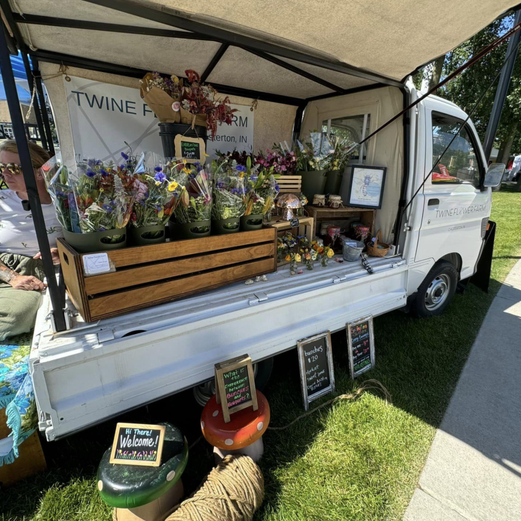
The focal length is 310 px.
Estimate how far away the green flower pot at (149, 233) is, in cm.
172.4
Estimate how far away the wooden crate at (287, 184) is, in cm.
271.1
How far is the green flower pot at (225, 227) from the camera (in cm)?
202.0
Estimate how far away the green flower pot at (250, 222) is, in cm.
215.6
